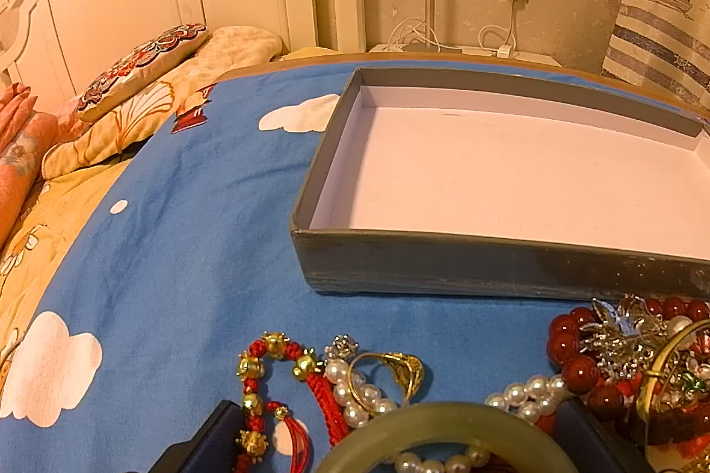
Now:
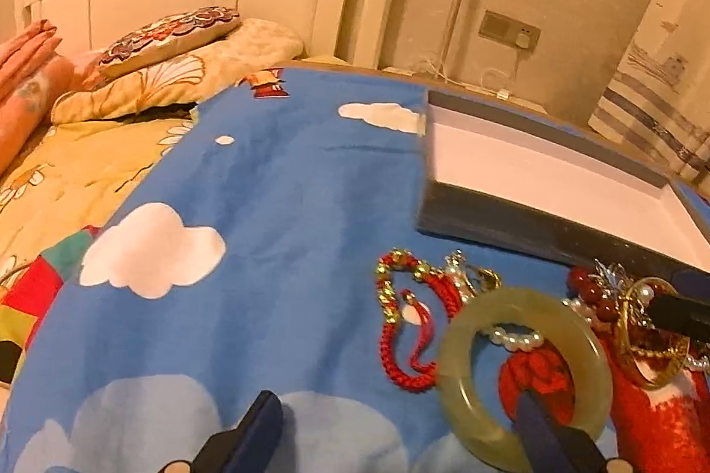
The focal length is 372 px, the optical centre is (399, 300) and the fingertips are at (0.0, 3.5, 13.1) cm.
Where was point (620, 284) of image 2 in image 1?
[638, 328]
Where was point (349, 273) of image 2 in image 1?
[210, 382]
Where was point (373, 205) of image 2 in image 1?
[259, 265]
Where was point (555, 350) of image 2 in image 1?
[510, 470]
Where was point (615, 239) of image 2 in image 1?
[624, 256]
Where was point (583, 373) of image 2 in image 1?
out of view
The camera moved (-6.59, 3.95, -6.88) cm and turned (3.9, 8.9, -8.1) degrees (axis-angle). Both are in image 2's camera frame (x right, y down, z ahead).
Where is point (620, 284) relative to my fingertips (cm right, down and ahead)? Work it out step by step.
Same point in image 1: (638, 328)
Lens distortion: too large to triangulate
Depth ~ 19.3 cm
Right of the camera ~ 13.1 cm
Down from the camera ~ -1.0 cm
From the fingertips = (right, down, depth) - fingertips = (13.1, -1.0, 19.3) - (0.0, 3.5, 13.1) = (13.1, -4.5, 6.2) cm
Would the fingertips close on that exact spot? no
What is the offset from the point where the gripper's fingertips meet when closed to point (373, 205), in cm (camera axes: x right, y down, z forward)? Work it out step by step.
Same point in image 1: (259, 265)
Lens distortion: small
Corrected for the turn = (259, 265) rotated by (-3.9, -8.9, 8.1) degrees = (195, 264)
Shift in x = 195 - 373 = -178 px
Pixels from centre = 195 - 399 = -204 px
Depth = (focal length * move right - pixels from centre * move ahead) / shift = (372 * (-6.59) - (-204) * (-6.88)) / (-178) = (-2451.48 - 1403.52) / (-178) = -3855 / (-178) = 21.7 cm
Right of the camera ~ -1.5 cm
Down from the camera ~ -5.7 cm
From the fingertips = (right, down, depth) - fingertips = (-1.5, -5.7, 21.7) - (0.0, 3.5, 13.1) = (-1.5, -9.2, 8.6) cm
Would the fingertips close on that exact spot? no
